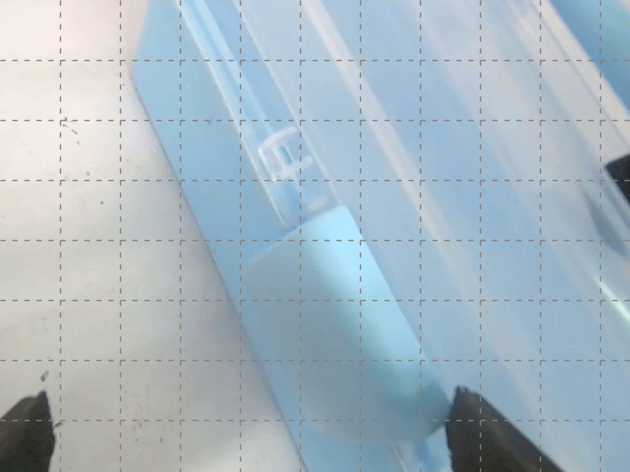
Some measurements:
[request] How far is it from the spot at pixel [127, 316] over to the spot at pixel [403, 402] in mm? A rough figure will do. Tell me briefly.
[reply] Looks like 97 millimeters.
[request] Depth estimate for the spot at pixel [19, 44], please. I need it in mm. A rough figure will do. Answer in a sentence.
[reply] I'd say 157 millimeters.
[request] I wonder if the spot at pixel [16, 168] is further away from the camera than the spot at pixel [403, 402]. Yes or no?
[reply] yes
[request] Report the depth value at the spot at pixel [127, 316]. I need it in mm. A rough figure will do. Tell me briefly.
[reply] About 155 millimeters from the camera.
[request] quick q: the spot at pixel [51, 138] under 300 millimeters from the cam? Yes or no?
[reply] yes
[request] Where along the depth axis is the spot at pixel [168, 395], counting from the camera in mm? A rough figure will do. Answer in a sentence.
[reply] The camera is 157 millimeters from the spot at pixel [168, 395].
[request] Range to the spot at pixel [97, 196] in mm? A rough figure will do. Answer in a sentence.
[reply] I'd estimate 159 millimeters.
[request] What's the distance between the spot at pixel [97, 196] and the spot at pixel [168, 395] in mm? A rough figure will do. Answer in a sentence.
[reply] It comes to 70 millimeters.
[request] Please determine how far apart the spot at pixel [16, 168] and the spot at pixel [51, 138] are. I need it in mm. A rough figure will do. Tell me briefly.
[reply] Approximately 16 millimeters.
